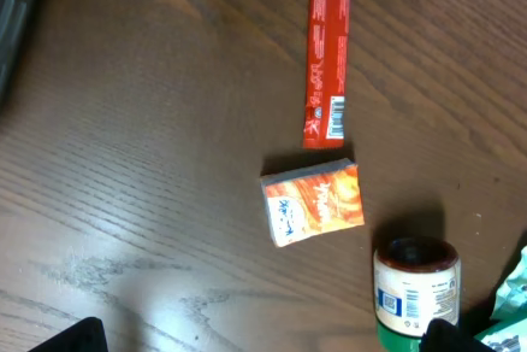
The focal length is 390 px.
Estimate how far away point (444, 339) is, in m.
0.084
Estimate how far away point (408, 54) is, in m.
0.308
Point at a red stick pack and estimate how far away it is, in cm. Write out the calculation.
Pixel: (323, 7)
Endpoints: (307, 66), (346, 67)
Span in pixels = √((346 − 307)² + (67 − 66)²) = 39 px
True span ≈ 2.9 cm
Depth = focal length × true span ÷ span in pixels = 390 × 2.9 ÷ 39 = 29.0 cm
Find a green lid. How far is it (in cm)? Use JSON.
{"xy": [400, 345], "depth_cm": 32.1}
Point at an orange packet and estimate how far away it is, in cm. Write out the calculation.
Pixel: (312, 195)
Endpoints: (267, 212), (359, 192)
Span in pixels = √((359 − 267)² + (212 − 192)²) = 94 px
True span ≈ 7.2 cm
Depth = focal length × true span ÷ span in pixels = 390 × 7.2 ÷ 94 = 29.9 cm
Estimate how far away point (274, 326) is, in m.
0.357
